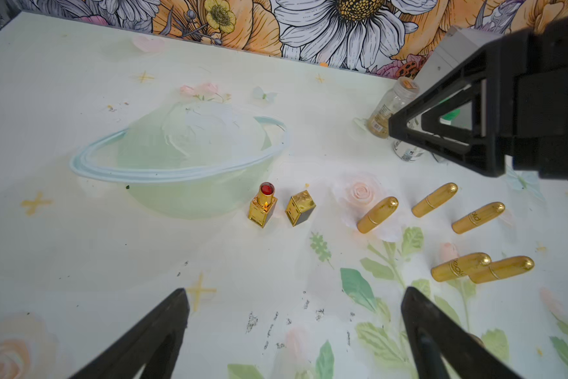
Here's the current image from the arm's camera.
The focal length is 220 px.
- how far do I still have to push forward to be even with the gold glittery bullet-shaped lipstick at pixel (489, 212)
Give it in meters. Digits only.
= 0.184
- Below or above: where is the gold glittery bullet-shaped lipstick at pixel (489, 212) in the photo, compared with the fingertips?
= above
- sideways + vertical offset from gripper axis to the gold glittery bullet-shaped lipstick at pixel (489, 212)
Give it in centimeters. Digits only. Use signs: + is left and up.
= (-26.2, -8.6)
